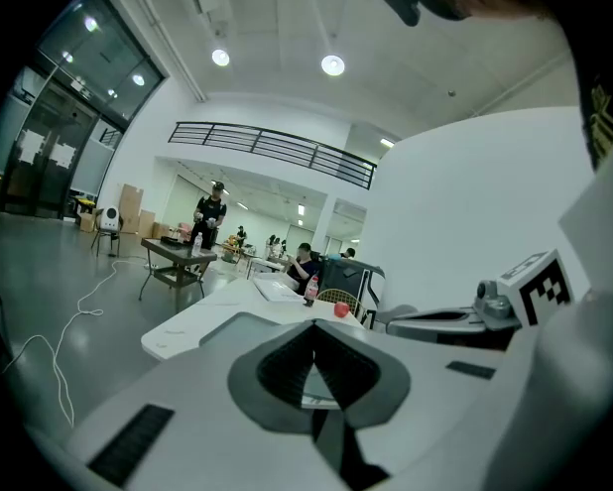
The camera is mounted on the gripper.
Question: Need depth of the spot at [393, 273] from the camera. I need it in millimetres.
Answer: Seen from the camera, the spot at [393, 273] lies at a depth of 1682 millimetres.

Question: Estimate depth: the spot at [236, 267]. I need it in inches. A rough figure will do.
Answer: The spot at [236, 267] lies at roughly 174 inches from the camera.

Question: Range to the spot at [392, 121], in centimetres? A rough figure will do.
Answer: In camera coordinates, the spot at [392, 121] has a depth of 284 centimetres.

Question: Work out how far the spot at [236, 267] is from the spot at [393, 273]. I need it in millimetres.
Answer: A string stretched from the spot at [236, 267] to the spot at [393, 273] would measure 4252 millimetres.

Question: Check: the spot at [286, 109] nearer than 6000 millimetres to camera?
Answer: Yes.

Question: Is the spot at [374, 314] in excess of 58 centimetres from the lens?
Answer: Yes.

